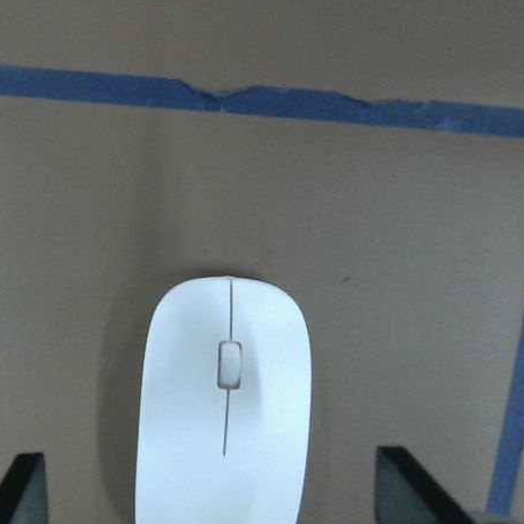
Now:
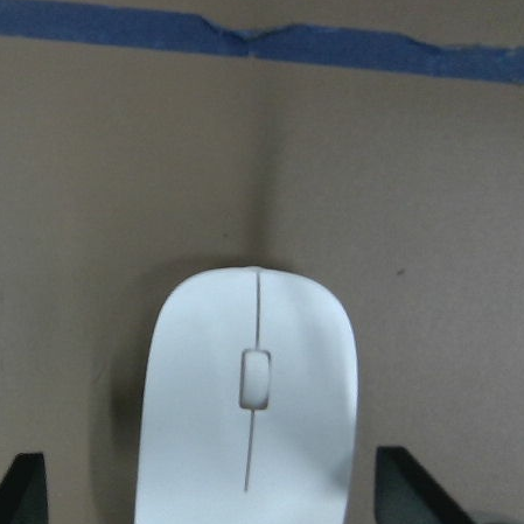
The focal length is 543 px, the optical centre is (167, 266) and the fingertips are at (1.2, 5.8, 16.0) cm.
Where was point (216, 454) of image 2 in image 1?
[199, 427]
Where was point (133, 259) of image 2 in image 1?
[132, 271]
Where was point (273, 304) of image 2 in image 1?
[243, 305]
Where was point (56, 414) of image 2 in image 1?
[70, 401]
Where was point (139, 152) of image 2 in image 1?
[135, 187]
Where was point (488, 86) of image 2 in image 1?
[409, 132]
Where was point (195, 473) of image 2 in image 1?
[183, 442]
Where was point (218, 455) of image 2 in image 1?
[201, 427]
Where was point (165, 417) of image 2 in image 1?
[158, 396]
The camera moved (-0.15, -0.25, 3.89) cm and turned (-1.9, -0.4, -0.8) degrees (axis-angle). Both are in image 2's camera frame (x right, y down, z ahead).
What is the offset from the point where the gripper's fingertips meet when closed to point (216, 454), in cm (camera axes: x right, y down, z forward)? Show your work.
In image 1: (199, 427)
Lens distortion: small
Corrected for the turn = (199, 427) rotated by (1.9, 0.4, 0.8) degrees = (200, 408)
Disparity in y = 408 - 454 = -46 px
Pixels from centre = 408 - 266 = 142 px
Depth = (focal length × move down - pixels from centre × move ahead) / disparity = (543 × (-0.25) - 142 × 3.89) / (-46) = (-135.75 - 552.38) / (-46) = -688.13 / (-46) = 15.0 cm
Right of the camera = (x - centre x) × depth / focal length = (216 - 167) × 15.0 / 543 = 1.4 cm
Down from the camera = (y - centre y) × depth / focal length = (454 - 266) × 15.0 / 543 = 5.2 cm
Offset = (right, down, depth) - fingertips = (1.4, 5.2, 15.0) - (1.2, 5.8, 16.0) = (0.2, -0.6, -1.0) cm
Would the fingertips close on that exact spot? yes
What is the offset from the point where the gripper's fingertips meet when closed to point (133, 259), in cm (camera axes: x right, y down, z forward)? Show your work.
In image 1: (132, 271)
Lens distortion: small
Corrected for the turn = (132, 271) rotated by (1.9, 0.4, 0.8) degrees = (136, 253)
Disparity in y = 253 - 259 = -6 px, too small to triangulate
Depth ≈ 15.8 cm
Right of the camera = (x - centre x) × depth / focal length = (133 - 167) × 15.8 / 543 = -1.0 cm
Down from the camera = (y - centre y) × depth / focal length = (259 - 266) × 15.8 / 543 = -0.2 cm
Offset = (right, down, depth) - fingertips = (-1.0, -0.2, 15.8) - (1.2, 5.8, 16.0) = (-2.2, -6.0, -0.2) cm
Would the fingertips close on that exact spot? no
